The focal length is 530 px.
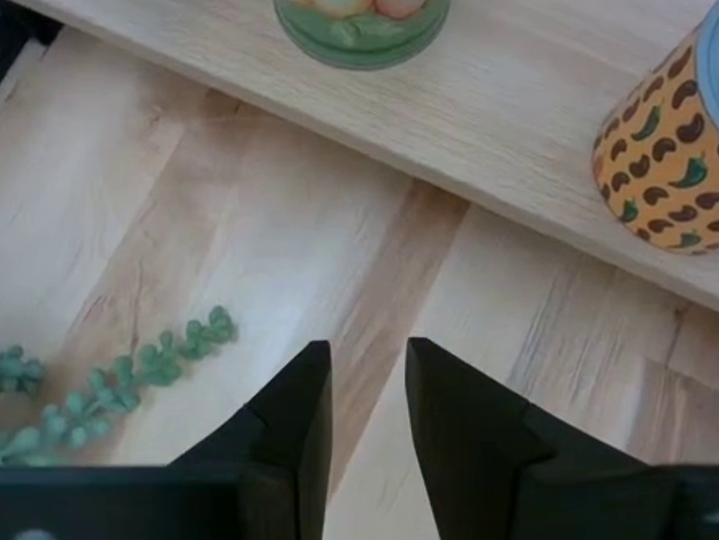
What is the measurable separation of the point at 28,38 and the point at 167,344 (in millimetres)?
169

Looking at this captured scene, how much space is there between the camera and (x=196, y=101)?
0.790 ft

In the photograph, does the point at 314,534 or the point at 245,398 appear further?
the point at 245,398

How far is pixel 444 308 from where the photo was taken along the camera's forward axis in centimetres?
22.4

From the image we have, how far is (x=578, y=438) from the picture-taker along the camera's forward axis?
0.067 meters

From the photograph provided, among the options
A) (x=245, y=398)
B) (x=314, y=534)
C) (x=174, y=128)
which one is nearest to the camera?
(x=314, y=534)

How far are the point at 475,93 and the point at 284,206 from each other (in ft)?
0.301

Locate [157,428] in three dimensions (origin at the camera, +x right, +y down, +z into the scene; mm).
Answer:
(-84, 66, 211)

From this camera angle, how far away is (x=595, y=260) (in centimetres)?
22.9

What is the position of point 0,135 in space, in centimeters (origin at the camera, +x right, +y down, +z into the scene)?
(-17.1, -6.4, 23.5)

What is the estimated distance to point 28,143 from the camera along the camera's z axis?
235 mm

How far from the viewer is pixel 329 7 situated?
16.8 cm

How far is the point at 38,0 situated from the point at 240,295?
14.6 cm

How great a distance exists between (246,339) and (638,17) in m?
0.196

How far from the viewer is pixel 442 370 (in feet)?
0.294

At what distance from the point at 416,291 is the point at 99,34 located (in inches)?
6.63

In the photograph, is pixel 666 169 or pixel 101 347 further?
pixel 101 347

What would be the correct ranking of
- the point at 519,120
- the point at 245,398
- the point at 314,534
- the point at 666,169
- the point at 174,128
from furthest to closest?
the point at 174,128, the point at 245,398, the point at 519,120, the point at 666,169, the point at 314,534

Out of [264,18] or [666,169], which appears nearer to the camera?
[666,169]

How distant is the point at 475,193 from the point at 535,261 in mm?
56

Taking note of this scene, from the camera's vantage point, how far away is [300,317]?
0.222 meters

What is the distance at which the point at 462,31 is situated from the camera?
200 millimetres

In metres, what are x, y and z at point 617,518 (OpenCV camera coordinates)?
(0.021, 0.020, 0.043)
